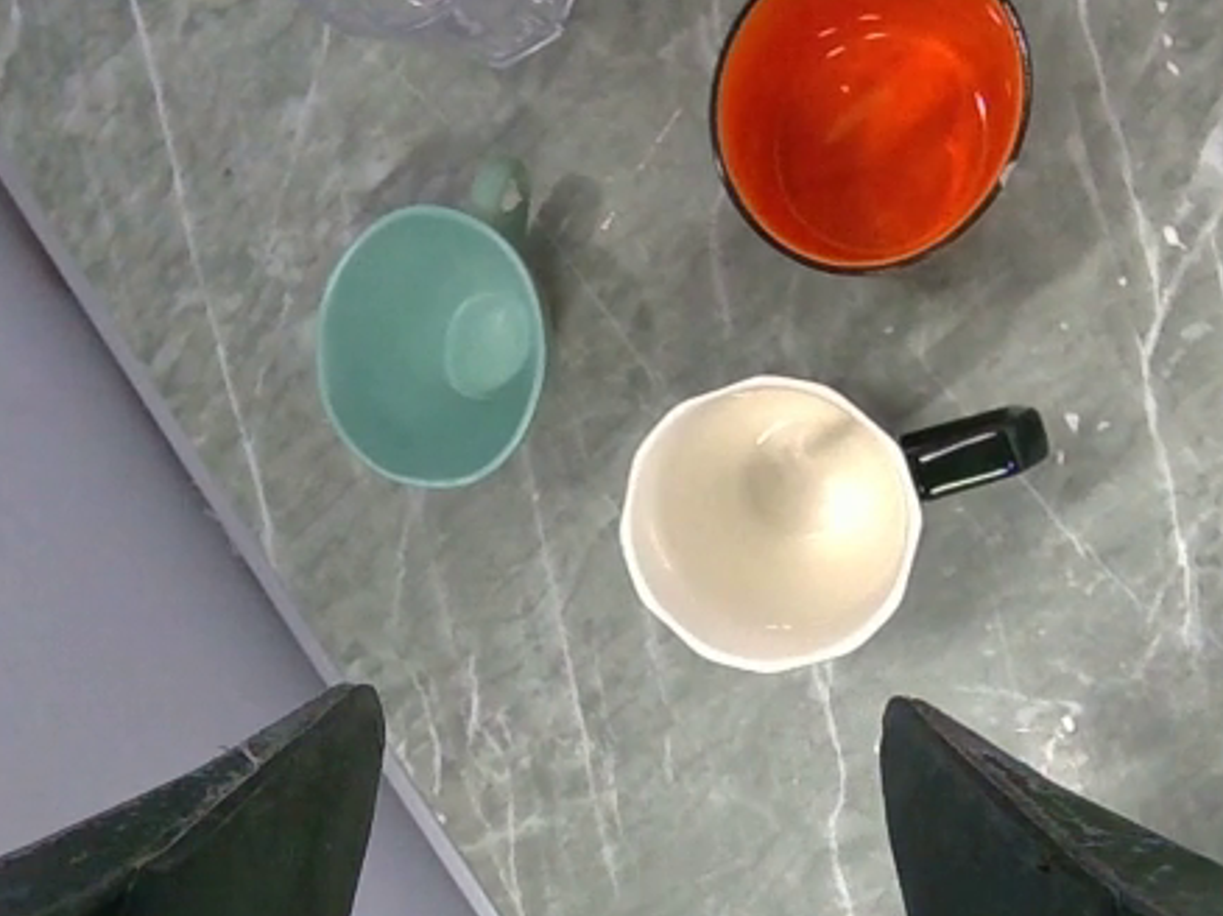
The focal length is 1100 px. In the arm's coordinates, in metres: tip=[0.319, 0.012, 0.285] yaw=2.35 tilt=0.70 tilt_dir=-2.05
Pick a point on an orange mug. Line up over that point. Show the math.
Orange mug: at (872, 79)
Going straight down, the gripper lands at: (838, 476)
Offset right in the picture ≈ 0.008 m
Offset up in the picture ≈ 0.135 m
Picture right, in the arm's axes = (cos(yaw), sin(yaw)) = (cos(2.35), sin(2.35)) = (-0.703, 0.711)
Picture up, in the arm's axes = (-sin(yaw), cos(yaw)) = (-0.711, -0.703)
Move = offset right × picture right + offset up × picture up = 0.008 × (-0.703, 0.711) + 0.135 × (-0.711, -0.703) = (-0.102, -0.089) m
New position = tip + move = (0.319, 0.012) + (-0.102, -0.089) = (0.217, -0.077) m
Distance to move = √((-0.102)² + (-0.089)²) = 0.135 m
Lined up before moving (within 0.02 m)? 0.135 ≥ 0.02, so no
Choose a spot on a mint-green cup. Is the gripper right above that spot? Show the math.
Mint-green cup: at (431, 322)
Going straight down, the gripper lands at: (838, 476)
Offset right in the picture ≈ -0.156 m
Offset up in the picture ≈ 0.057 m
Picture right, in the arm's axes = (cos(yaw), sin(yaw)) = (cos(2.35), sin(2.35)) = (-0.703, 0.711)
Picture up, in the arm's axes = (-sin(yaw), cos(yaw)) = (-0.711, -0.703)
Move = offset right × picture right + offset up × picture up = -0.156 × (-0.703, 0.711) + 0.057 × (-0.711, -0.703) = (0.069, -0.151) m
New position = tip + move = (0.319, 0.012) + (0.069, -0.151) = (0.388, -0.139) m
Distance to move = √(0.069² + (-0.151)²) = 0.166 m
Lined up (within 0.02 m)? 0.166 ≥ 0.02, so no
